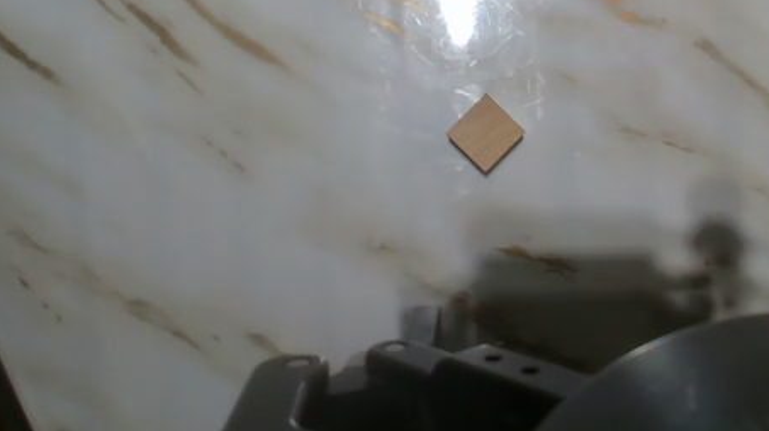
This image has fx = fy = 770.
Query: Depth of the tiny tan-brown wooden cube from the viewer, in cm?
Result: 42.2 centimeters
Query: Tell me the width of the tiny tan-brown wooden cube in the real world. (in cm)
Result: 3.2 centimeters
